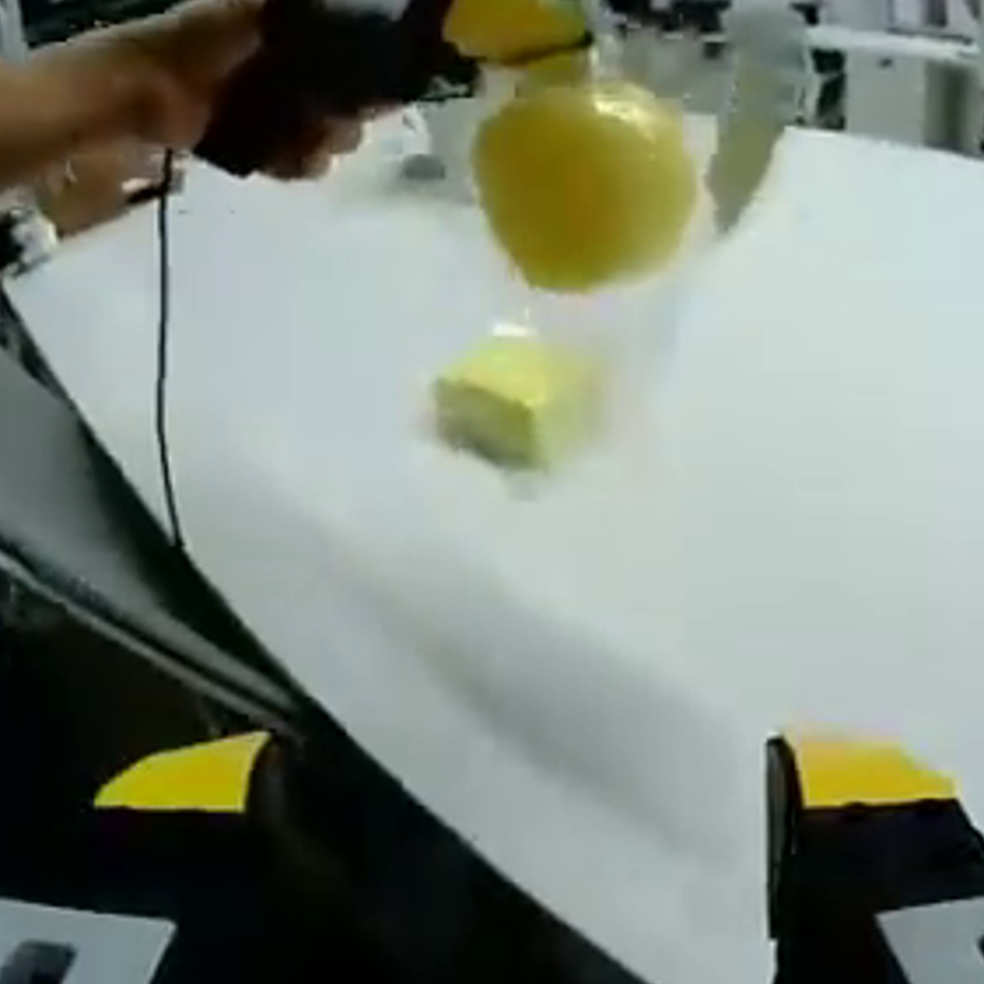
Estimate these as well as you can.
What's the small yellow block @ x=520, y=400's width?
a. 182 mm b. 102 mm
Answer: b
